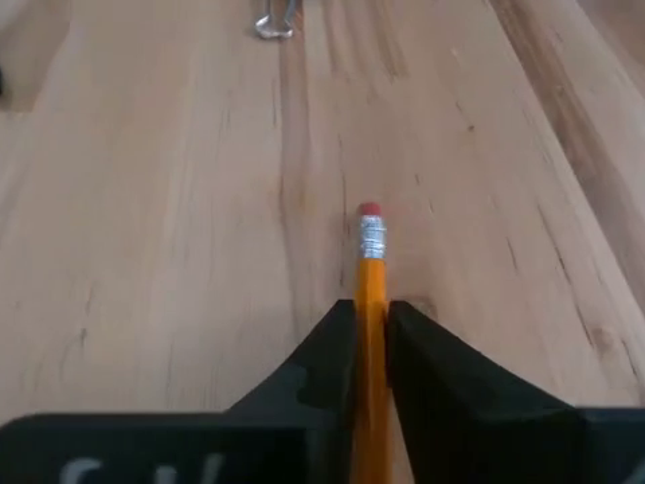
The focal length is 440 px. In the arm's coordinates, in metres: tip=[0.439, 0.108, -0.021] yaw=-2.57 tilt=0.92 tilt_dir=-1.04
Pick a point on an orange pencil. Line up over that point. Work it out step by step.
Orange pencil: at (371, 297)
Spot straight below the gripper: (378, 315)
Offset right in the picture ≈ -0.004 m
Offset up in the picture ≈ -0.003 m
Picture right, in the arm's axes = (cos(yaw), sin(yaw)) = (cos(-2.57), sin(-2.57)) = (-0.841, -0.541)
Picture up, in the arm's axes = (-sin(yaw), cos(yaw)) = (0.541, -0.841)
Move = offset right × picture right + offset up × picture up = -0.004 × (-0.841, -0.541) + (-0.003) × (0.541, -0.841) = (0.002, 0.005) m
New position = tip + move = (0.439, 0.108) + (0.002, 0.005) = (0.441, 0.113) m
Distance to move = √(0.002² + 0.005²) = 0.005 m
Lined up before the move (within 0.02 m)? 0.005 < 0.02, so yes
